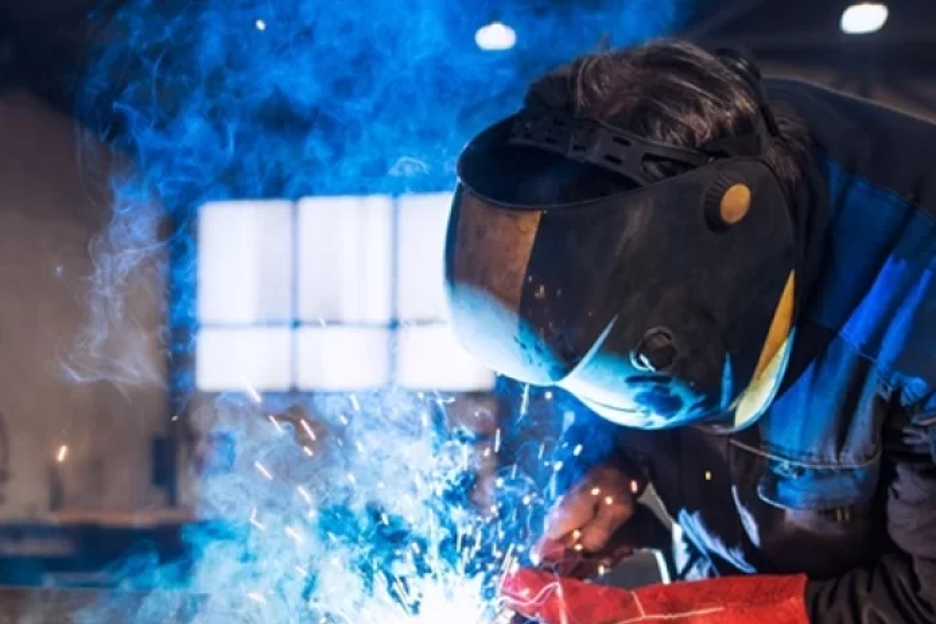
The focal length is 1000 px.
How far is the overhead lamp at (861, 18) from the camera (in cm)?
536.7
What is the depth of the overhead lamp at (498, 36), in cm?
488.3
